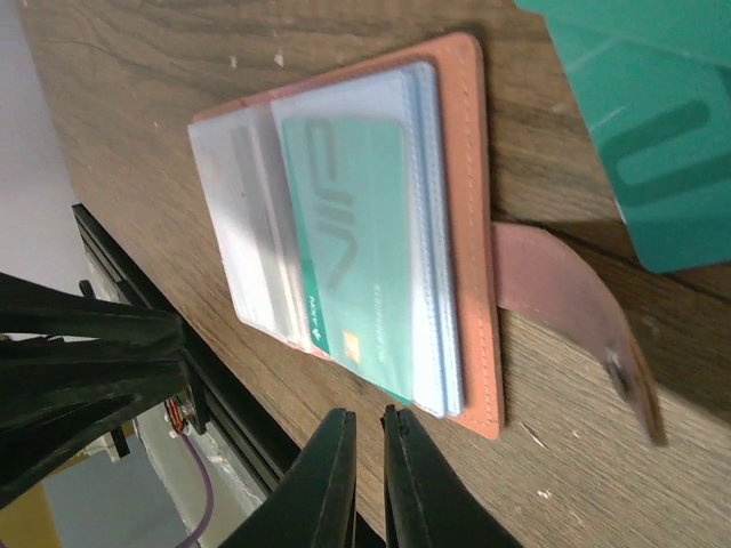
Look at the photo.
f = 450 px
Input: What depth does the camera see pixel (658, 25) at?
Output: About 70 mm
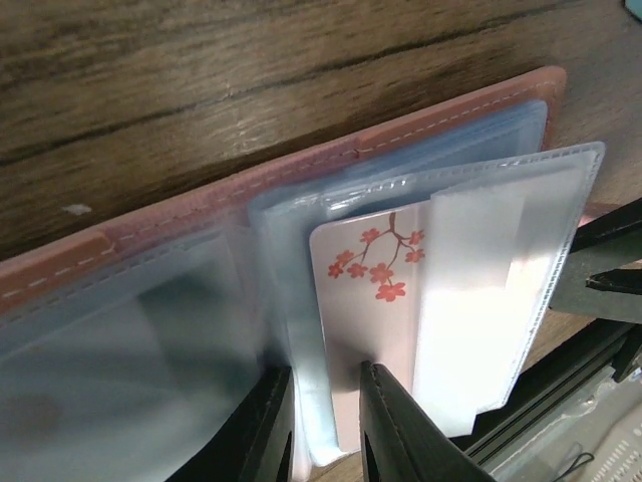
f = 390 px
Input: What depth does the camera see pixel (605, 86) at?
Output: About 107 mm
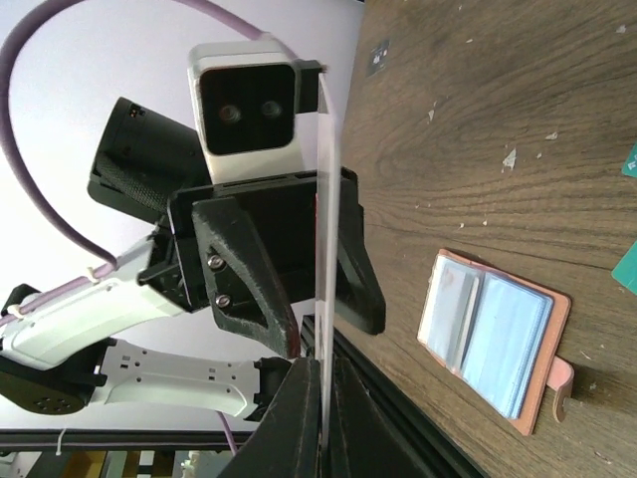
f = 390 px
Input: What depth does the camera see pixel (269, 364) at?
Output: About 547 mm
